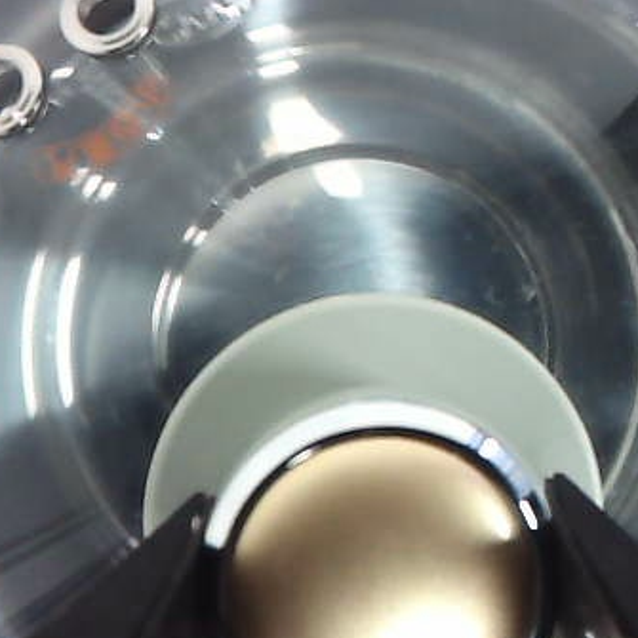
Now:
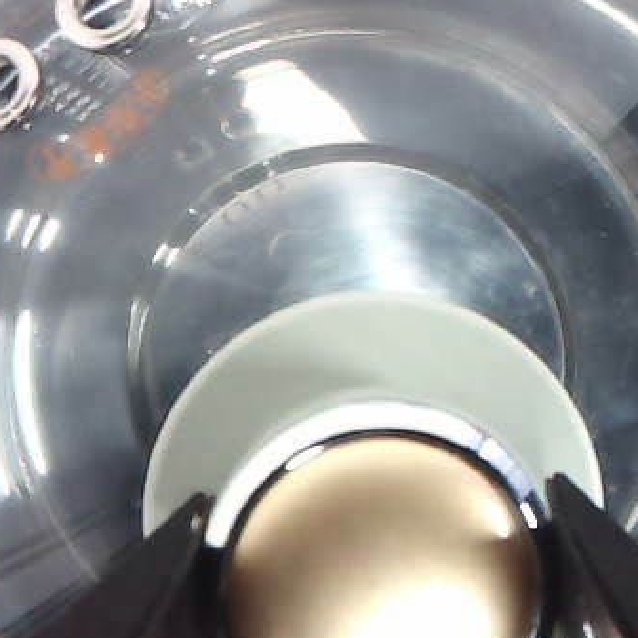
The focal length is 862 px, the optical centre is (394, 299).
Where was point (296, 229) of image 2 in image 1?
[306, 220]
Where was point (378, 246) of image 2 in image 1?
[379, 236]
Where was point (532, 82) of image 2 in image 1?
[513, 86]
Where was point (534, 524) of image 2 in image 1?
moved
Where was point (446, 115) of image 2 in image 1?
[439, 118]
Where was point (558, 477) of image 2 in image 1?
moved
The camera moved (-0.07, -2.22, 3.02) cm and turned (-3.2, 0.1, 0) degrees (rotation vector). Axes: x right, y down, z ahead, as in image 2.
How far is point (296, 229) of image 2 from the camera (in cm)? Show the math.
Same point in image 1: (306, 220)
Lens distortion: small
Without the rotation = (306, 220) rotated by (3.2, -0.1, 0) degrees = (304, 171)
Disparity in y = 171 - 229 = -58 px
Pixels from centre = 171 - 299 = -128 px
Depth = (focal length * move down - pixels from centre * move ahead) / disparity = (862 * (-2.22) - (-128) * 3.02) / (-58) = (-1913.64 - (-386.56)) / (-58) = -1527.08 / (-58) = 26.3 cm
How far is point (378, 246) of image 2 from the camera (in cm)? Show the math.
Same point in image 1: (379, 236)
Lens distortion: small
Without the rotation = (379, 236) rotated by (3.2, -0.1, 0) degrees = (377, 187)
Disparity in y = 187 - 246 = -59 px
Pixels from centre = 187 - 299 = -112 px
Depth = (focal length * move down - pixels from centre * move ahead) / disparity = (862 * (-2.22) - (-112) * 3.02) / (-59) = (-1913.64 - (-338.24)) / (-59) = -1575.4 / (-59) = 26.7 cm
